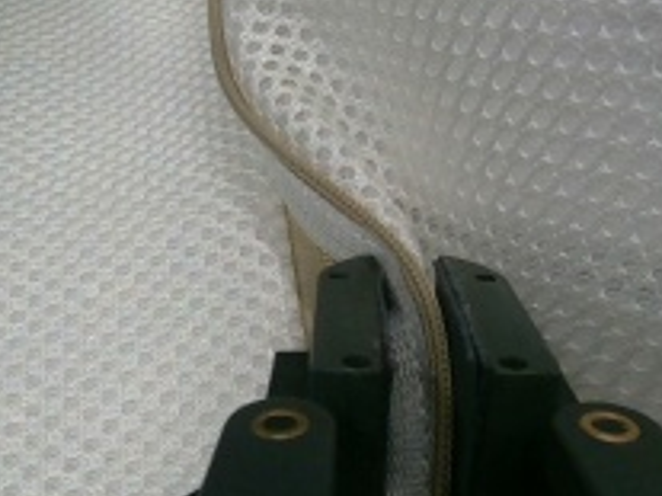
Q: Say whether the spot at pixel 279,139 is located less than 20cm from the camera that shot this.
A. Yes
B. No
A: A.
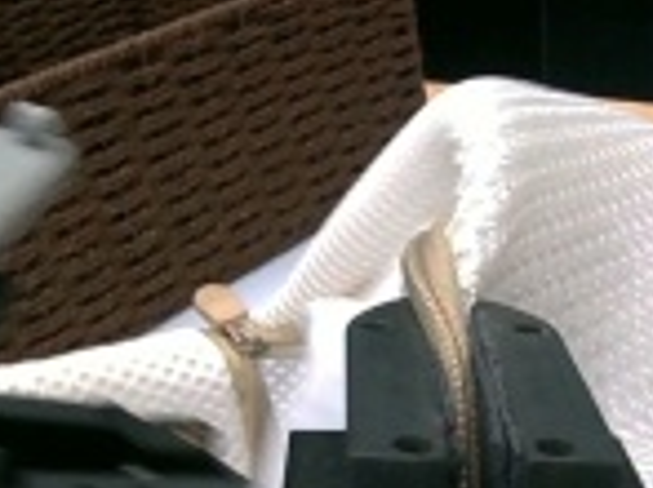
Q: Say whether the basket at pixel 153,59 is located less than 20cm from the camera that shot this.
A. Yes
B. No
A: B.
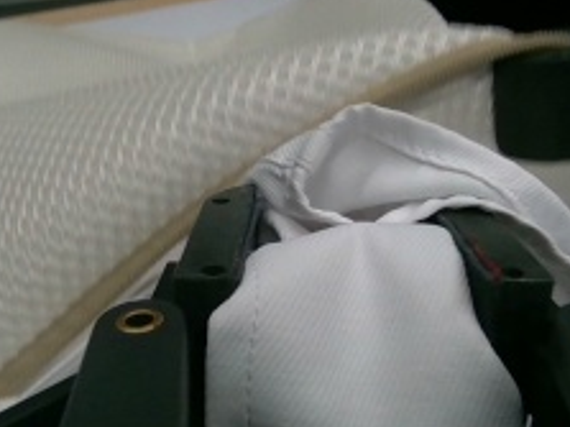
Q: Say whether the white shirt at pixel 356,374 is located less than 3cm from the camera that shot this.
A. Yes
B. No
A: B.
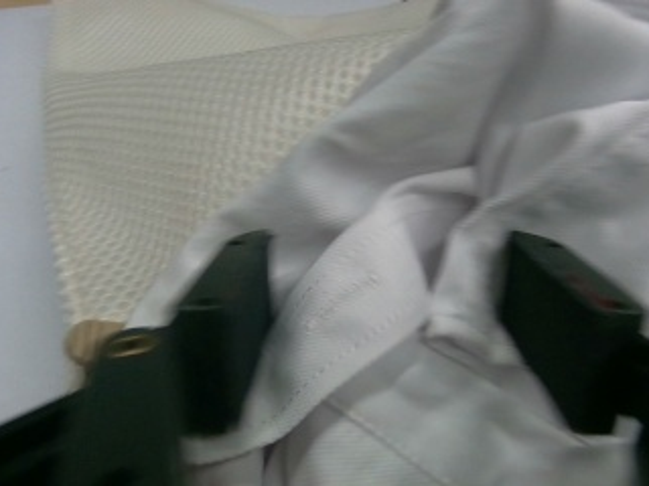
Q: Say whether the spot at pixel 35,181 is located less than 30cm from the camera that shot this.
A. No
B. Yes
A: B.
